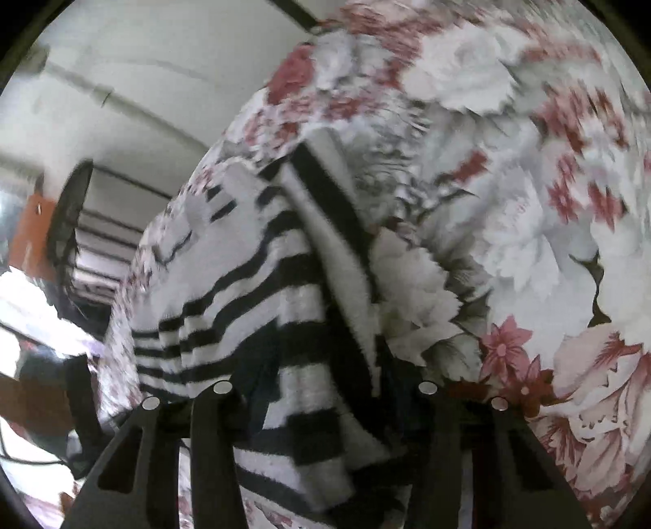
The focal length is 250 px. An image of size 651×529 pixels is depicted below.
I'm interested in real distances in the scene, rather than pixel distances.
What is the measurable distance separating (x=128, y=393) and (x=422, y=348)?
0.588 meters

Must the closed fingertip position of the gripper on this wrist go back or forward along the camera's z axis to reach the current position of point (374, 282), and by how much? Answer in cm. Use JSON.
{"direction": "back", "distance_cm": 2.7}

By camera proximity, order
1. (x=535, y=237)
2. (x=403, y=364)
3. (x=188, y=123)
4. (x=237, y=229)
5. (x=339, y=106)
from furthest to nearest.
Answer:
(x=188, y=123) → (x=237, y=229) → (x=339, y=106) → (x=403, y=364) → (x=535, y=237)

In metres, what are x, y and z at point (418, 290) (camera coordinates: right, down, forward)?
(0.036, 0.004, 0.093)

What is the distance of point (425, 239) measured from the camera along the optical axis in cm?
9.1

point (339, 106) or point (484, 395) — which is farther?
point (339, 106)

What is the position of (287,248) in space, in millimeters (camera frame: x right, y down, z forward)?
(-15, -12, 100)

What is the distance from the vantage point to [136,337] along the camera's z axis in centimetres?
30.3

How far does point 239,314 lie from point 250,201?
0.080m

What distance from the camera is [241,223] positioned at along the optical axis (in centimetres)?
17.7

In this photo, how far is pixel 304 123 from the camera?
0.155 m

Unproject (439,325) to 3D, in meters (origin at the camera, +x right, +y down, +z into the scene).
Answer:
(0.043, 0.017, 0.087)

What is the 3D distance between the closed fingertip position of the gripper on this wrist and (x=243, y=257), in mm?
88

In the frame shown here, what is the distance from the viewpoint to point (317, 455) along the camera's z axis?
2.48 inches

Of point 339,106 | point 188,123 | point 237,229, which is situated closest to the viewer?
point 339,106

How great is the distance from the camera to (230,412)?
7.4 cm

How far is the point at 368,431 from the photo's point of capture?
0.265 ft

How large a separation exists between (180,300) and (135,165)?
706 mm

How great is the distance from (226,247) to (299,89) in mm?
136

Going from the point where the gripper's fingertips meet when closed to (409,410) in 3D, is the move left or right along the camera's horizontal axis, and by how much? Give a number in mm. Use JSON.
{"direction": "right", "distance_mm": 26}

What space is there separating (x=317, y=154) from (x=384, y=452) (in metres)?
0.136

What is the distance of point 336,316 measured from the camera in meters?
0.092

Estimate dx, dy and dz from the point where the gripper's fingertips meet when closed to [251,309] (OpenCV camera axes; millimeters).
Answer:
(-46, -18, 21)

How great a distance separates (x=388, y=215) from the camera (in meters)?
0.105

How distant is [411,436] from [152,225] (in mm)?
496

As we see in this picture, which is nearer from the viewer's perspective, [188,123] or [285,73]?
[285,73]

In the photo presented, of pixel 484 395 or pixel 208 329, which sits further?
pixel 208 329
